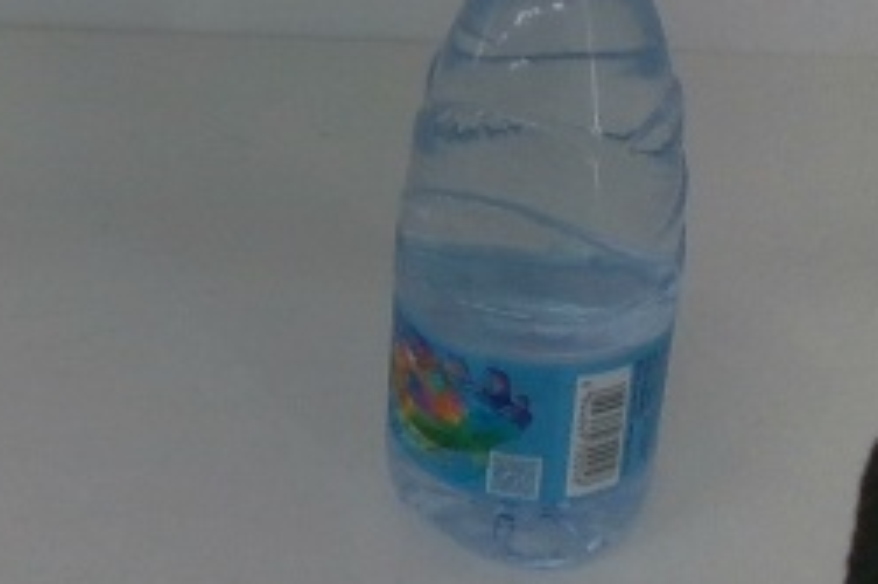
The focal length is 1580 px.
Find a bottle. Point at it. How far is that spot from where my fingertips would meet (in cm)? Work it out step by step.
Where the fingertips would meet: pixel (370, 548), depth ≈ 11.9 cm
Bottle: pixel (547, 232), depth ≈ 34.2 cm
Forward = object depth − fingertip depth = 34.2 − 11.9 = 22.3 cm
Right of the fingertips ≈ 5.1 cm
Down from the fingertips ≈ -0.9 cm
Total distance = √(forward² + right² + down²) = √(22.3² + 5.1² + (-0.9)²) = 22.9 cm
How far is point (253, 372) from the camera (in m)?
0.46
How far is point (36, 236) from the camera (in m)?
0.52
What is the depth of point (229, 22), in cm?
65.5
